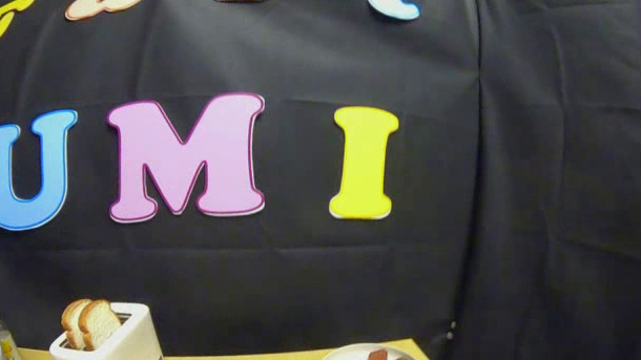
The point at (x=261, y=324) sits 28.1 in from the camera.
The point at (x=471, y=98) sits 34.6 in from the camera.
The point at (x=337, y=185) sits 30.4 in from the camera.
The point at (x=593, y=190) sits 22.0 in from the camera.
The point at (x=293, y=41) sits 30.3 in from the camera.
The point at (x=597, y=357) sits 17.0 in from the camera.
